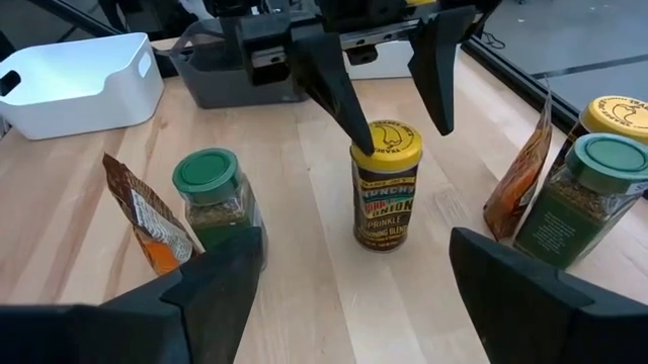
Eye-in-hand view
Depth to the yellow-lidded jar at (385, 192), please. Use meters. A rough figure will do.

It's roughly 0.24 m from the lens.

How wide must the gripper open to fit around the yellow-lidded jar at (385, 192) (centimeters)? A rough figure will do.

4 cm

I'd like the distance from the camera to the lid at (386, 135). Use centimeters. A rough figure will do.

It's about 23 cm away.

